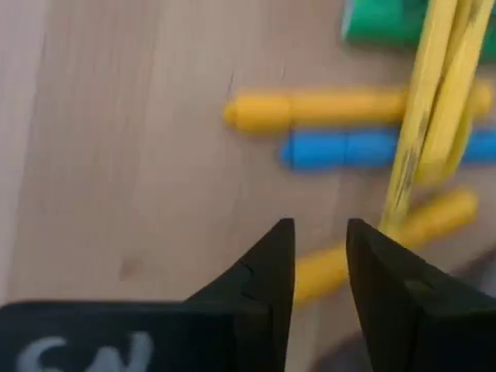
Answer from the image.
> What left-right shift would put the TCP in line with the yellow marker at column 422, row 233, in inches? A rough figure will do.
The horizontal offset in the image from the tool tip to the yellow marker at column 422, row 233 is 2 inches right.
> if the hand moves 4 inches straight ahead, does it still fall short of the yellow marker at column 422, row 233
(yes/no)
no
